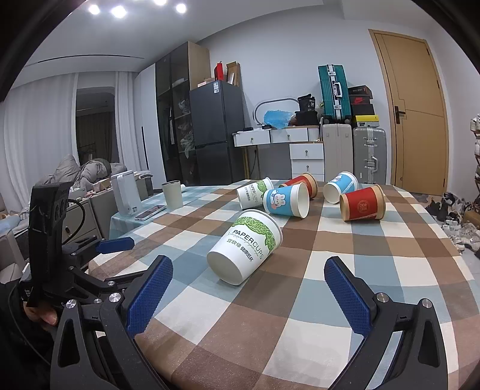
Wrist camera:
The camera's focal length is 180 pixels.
Prompt: If the arm on the image's right takes whichever of the two is further right, which does it take, the cup or the phone?
Response: The cup.

Prompt: If the image were cropped to keep only x >= width / 2, would the phone be cut out?
Response: Yes.

